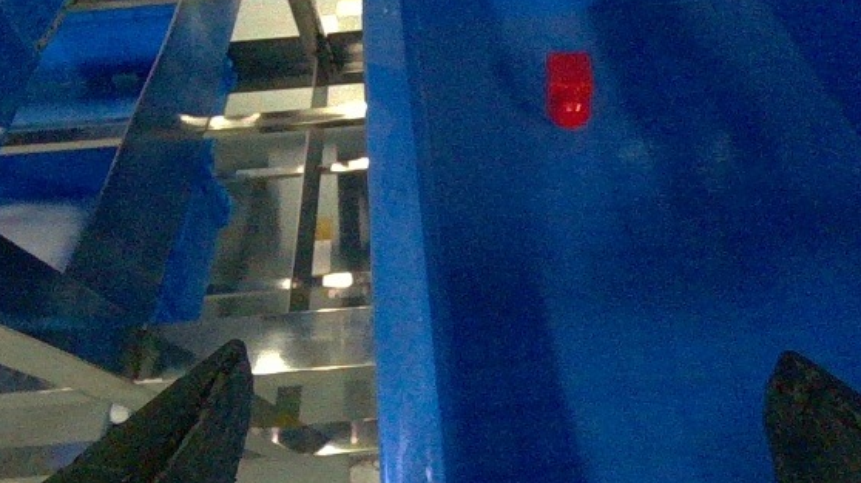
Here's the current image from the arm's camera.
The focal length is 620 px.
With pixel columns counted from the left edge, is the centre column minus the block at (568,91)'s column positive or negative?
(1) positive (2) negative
(2) negative
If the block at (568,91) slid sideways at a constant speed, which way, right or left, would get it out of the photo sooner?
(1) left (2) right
(2) right
